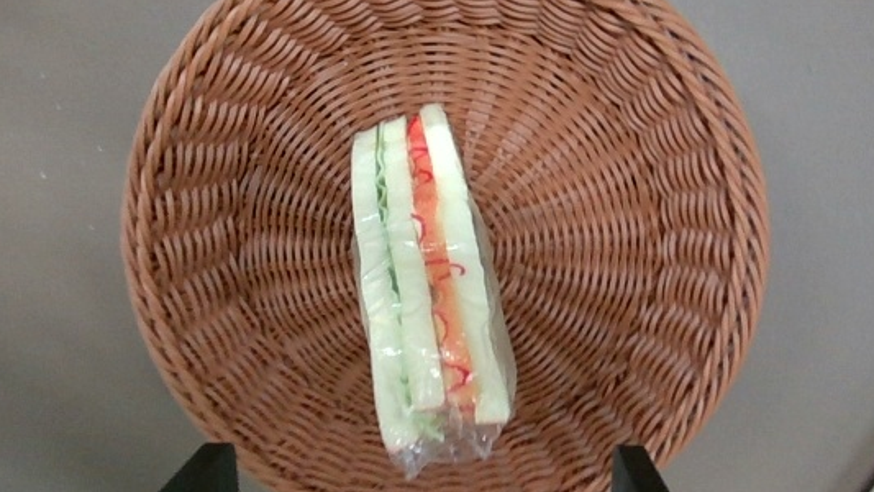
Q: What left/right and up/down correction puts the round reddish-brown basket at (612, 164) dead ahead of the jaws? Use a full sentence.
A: The planar move that aligns the end effector with the round reddish-brown basket is 8.1 centimeters to the right and 6.9 centimeters up.
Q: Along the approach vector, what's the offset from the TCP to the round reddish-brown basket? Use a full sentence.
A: To be level with the round reddish-brown basket, the gripper must still advance 16.7 centimeters.
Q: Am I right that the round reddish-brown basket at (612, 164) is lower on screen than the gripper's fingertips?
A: No.
